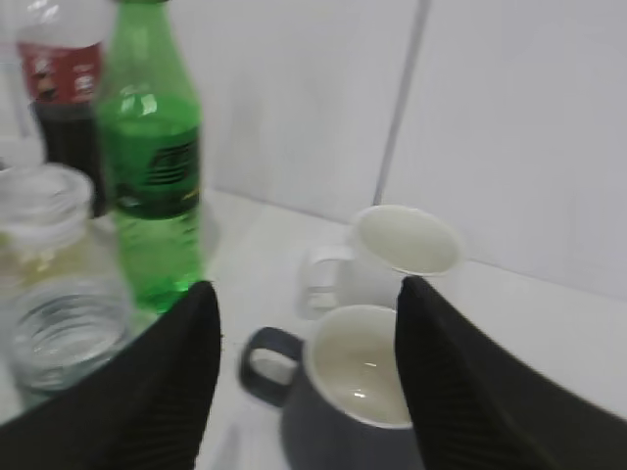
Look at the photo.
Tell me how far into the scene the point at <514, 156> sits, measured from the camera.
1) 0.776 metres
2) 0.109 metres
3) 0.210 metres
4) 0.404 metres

4

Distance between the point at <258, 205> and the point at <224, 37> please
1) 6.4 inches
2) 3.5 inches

1

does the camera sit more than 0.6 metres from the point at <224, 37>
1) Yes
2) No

2

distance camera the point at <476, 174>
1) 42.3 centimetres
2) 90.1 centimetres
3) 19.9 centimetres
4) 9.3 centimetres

1

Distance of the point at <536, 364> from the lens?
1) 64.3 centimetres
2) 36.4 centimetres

2

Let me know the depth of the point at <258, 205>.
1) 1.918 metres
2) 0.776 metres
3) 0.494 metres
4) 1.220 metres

3

